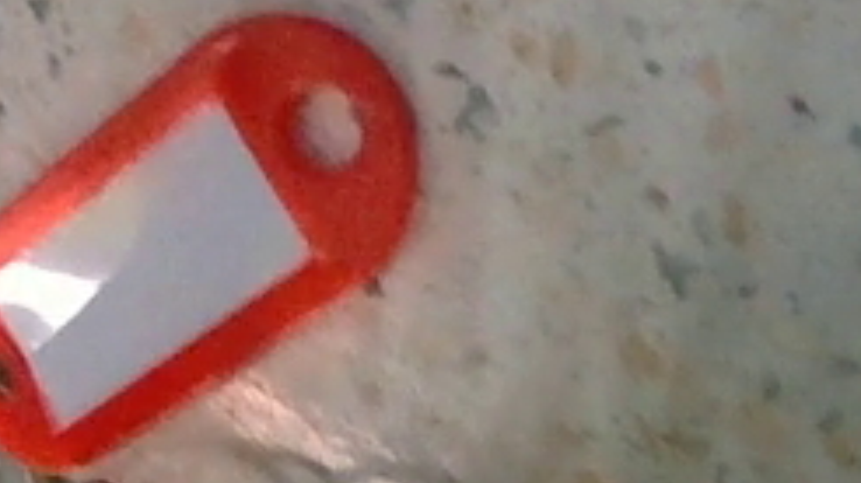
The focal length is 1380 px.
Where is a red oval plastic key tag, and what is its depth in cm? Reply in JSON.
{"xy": [243, 194], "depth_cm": 10.5}
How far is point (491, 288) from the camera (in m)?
0.097
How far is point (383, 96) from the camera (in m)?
0.097
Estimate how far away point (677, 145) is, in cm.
8.8
